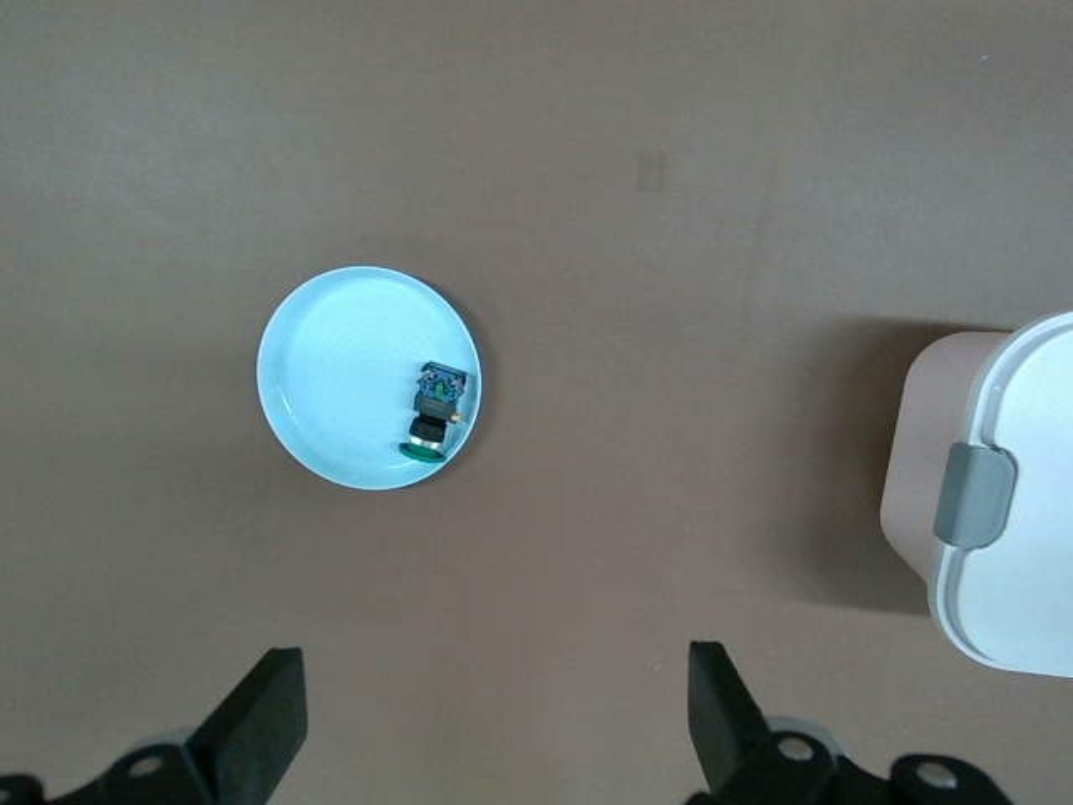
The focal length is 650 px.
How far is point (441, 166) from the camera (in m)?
0.508
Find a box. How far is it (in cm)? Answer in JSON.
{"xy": [1006, 503], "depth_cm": 39.1}
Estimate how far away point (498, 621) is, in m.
0.583
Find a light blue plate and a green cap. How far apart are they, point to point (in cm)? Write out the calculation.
Light blue plate: pixel (327, 384), depth ≈ 54.1 cm
Green cap: pixel (436, 410), depth ≈ 51.5 cm
Gap in the image plane ≈ 9.8 cm
Depth gap = 54.1 − 51.5 = 2.6 cm
Straight-line distance = √(gap in the image plane² + depth gap²) = √(9.8² + 2.6²) = 10.1 cm
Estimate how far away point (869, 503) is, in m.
0.552
